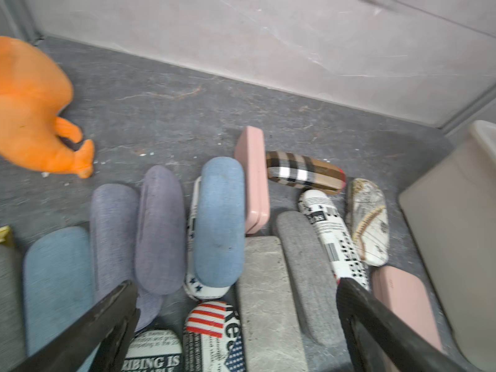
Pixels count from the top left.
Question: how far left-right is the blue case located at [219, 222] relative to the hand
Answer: Looks like 2.3 cm left.

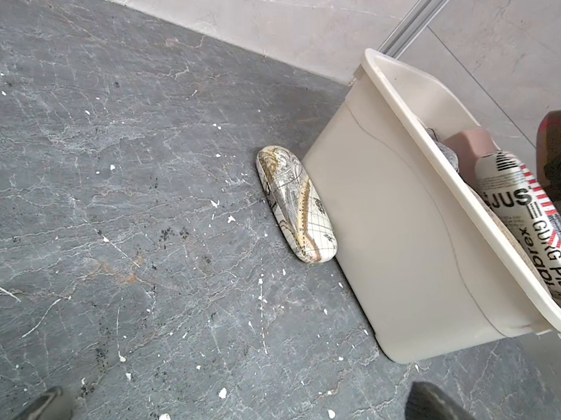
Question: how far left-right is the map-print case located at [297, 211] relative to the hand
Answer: Looks like 6.5 cm right.

